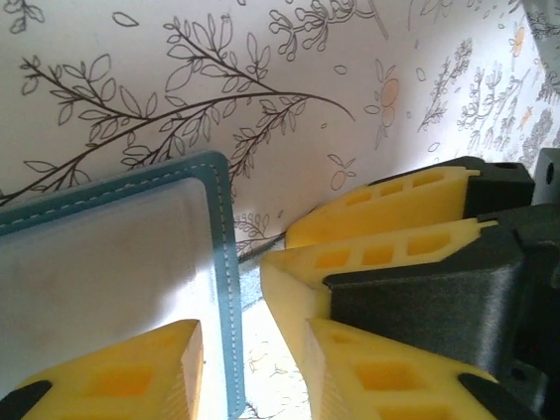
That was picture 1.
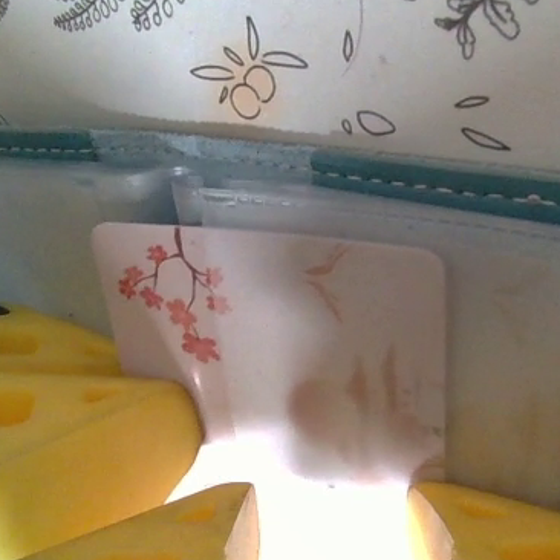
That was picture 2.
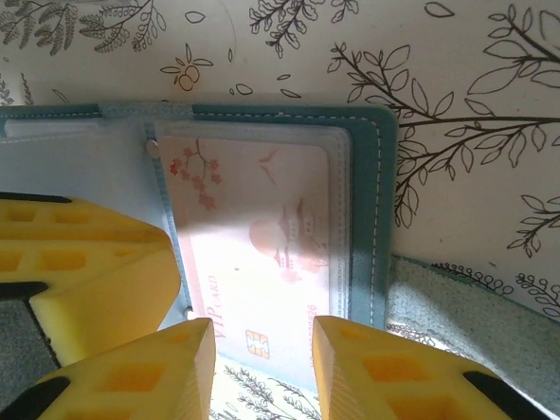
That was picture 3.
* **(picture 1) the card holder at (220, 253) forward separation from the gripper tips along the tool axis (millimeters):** 28
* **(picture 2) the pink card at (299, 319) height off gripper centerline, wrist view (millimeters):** 30 up
